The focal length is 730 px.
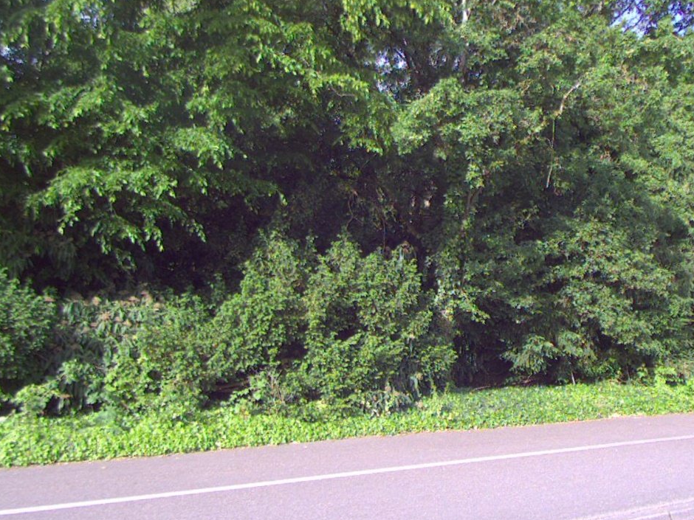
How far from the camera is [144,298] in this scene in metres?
10.6

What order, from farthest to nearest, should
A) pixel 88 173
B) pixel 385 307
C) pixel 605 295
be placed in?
pixel 605 295 → pixel 385 307 → pixel 88 173

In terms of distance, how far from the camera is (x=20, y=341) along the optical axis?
8.77 m

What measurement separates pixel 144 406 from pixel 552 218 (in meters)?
8.95

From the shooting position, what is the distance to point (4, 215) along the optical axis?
10369 mm

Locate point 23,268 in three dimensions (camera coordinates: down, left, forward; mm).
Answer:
(111, 4279, 9717)

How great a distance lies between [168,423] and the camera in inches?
352

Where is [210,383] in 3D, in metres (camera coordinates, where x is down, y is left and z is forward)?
(1.57, 1.82, 9.61)

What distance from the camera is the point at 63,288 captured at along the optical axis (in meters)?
11.2

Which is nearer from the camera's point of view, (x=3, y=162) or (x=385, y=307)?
(x=3, y=162)

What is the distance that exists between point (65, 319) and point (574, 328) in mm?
9590

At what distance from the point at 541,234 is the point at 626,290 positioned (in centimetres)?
237

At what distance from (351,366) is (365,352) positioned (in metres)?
0.35

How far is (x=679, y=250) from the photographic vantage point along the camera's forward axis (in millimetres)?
14815

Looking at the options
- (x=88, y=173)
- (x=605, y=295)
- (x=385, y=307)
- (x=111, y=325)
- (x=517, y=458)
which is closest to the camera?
(x=517, y=458)

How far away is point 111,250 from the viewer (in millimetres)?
11085

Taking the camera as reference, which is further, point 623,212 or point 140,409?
point 623,212

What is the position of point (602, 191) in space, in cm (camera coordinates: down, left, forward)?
(-128, -501, 1425)

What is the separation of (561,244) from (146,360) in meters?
7.84

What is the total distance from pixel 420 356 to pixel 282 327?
267 cm

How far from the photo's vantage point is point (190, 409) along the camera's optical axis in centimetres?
992

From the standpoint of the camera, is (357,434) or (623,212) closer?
(357,434)

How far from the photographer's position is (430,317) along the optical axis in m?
13.0
